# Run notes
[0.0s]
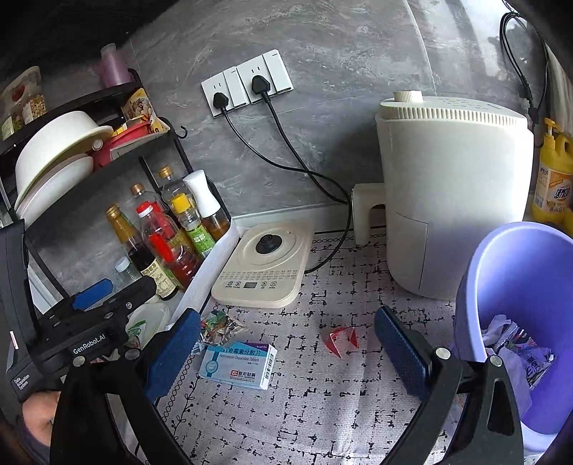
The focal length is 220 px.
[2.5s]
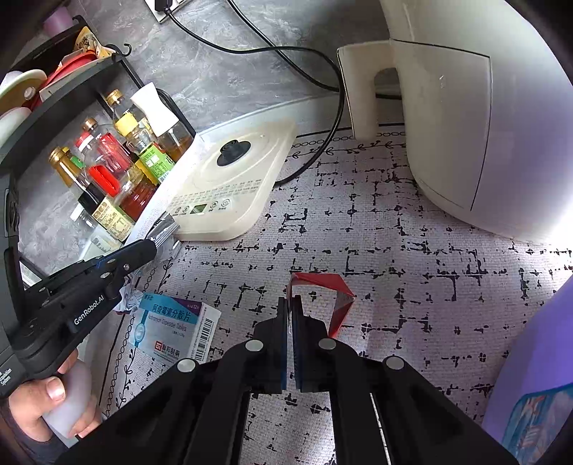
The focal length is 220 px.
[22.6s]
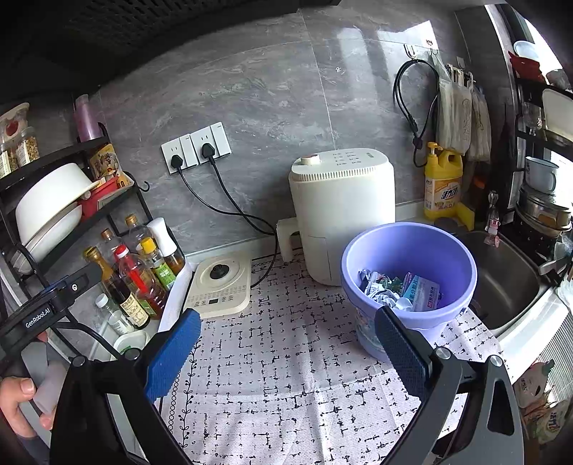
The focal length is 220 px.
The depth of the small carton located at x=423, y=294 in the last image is 28.7 cm.
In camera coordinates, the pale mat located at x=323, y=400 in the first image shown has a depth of 21.5 cm.
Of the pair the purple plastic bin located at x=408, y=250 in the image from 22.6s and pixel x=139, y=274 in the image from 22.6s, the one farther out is pixel x=139, y=274 in the image from 22.6s.
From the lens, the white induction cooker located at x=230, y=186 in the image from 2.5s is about 24.5 cm away.
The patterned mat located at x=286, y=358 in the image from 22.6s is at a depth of 35.7 cm.
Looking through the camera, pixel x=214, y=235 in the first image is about 49.6 cm away.
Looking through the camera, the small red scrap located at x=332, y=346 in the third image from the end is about 25.6 cm away.
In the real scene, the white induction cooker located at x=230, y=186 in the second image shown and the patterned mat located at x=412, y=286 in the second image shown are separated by 21.3 cm, point to point.
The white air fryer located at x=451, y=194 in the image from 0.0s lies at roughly 16.4 cm from the camera.
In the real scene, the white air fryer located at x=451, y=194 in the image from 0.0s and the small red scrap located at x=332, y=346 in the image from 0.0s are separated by 22.4 cm, point to point.
